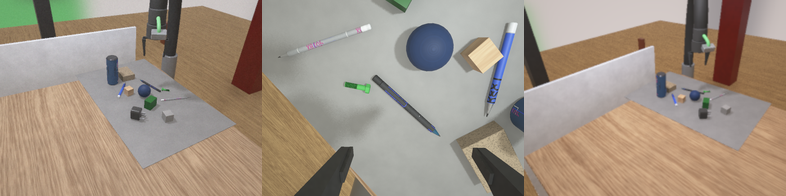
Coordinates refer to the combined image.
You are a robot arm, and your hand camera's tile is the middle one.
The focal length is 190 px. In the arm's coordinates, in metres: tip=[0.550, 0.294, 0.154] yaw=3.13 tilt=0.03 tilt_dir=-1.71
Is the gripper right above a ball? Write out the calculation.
Ball: at (430, 46)
Going straight down, the gripper lands at: (402, 85)
Error right in the picture: about 0.026 m
Error up in the picture: about 0.057 m
Picture right, in the arm's axes = (cos(yaw), sin(yaw)) = (cos(3.13), sin(3.13)) = (-1.000, 0.012)
Picture up, in the arm's axes = (-sin(yaw), cos(yaw)) = (-0.012, -1.000)
Move = error right * picture right + error up * picture up = 0.026 * (-1.000, 0.012) + 0.057 * (-0.012, -1.000) = (-0.027, -0.057) m
Target = tip + move = (0.550, 0.294) + (-0.027, -0.057) = (0.523, 0.237) m
Length of the move = sqrt((-0.027)^2 + (-0.057)^2) = 0.063 m
Lined up (within 0.02 m)? 0.063 >= 0.02, so no
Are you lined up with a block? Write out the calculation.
Block: at (481, 54)
Going straight down, the gripper lands at: (402, 85)
Error right in the picture: about 0.094 m
Error up in the picture: about 0.047 m
Picture right, in the arm's axes = (cos(yaw), sin(yaw)) = (cos(3.13), sin(3.13)) = (-1.000, 0.012)
Picture up, in the arm's axes = (-sin(yaw), cos(yaw)) = (-0.012, -1.000)
Move = error right * picture right + error up * picture up = 0.094 * (-1.000, 0.012) + 0.047 * (-0.012, -1.000) = (-0.095, -0.046) m
Target = tip + move = (0.550, 0.294) + (-0.095, -0.046) = (0.455, 0.248) m
Length of the move = sqrt((-0.095)^2 + (-0.046)^2) = 0.106 m
Lined up (within 0.02 m)? 0.106 >= 0.02, so no
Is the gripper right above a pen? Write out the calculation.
Pen: at (404, 104)
Going straight down, the gripper lands at: (402, 85)
Error right in the picture: about 0.002 m
Error up in the picture: about -0.025 m
Picture right, in the arm's axes = (cos(yaw), sin(yaw)) = (cos(3.13), sin(3.13)) = (-1.000, 0.012)
Picture up, in the arm's axes = (-sin(yaw), cos(yaw)) = (-0.012, -1.000)
Move = error right * picture right + error up * picture up = 0.002 * (-1.000, 0.012) + (-0.025) * (-0.012, -1.000) = (-0.002, 0.025) m
Target = tip + move = (0.550, 0.294) + (-0.002, 0.025) = (0.548, 0.319) m
Length of the move = sqrt((-0.002)^2 + 0.025^2) = 0.025 m
Lined up (within 0.02 m)? 0.025 >= 0.02, so no
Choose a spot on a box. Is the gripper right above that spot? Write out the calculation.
Box: at (493, 143)
Going straight down, the gripper lands at: (402, 85)
Error right in the picture: about 0.128 m
Error up in the picture: about -0.077 m
Picture right, in the arm's axes = (cos(yaw), sin(yaw)) = (cos(3.13), sin(3.13)) = (-1.000, 0.012)
Picture up, in the arm's axes = (-sin(yaw), cos(yaw)) = (-0.012, -1.000)
Move = error right * picture right + error up * picture up = 0.128 * (-1.000, 0.012) + (-0.077) * (-0.012, -1.000) = (-0.127, 0.079) m
Target = tip + move = (0.550, 0.294) + (-0.127, 0.079) = (0.423, 0.373) m
Length of the move = sqrt((-0.127)^2 + 0.079^2) = 0.150 m
Lined up (within 0.02 m)? 0.150 >= 0.02, so no
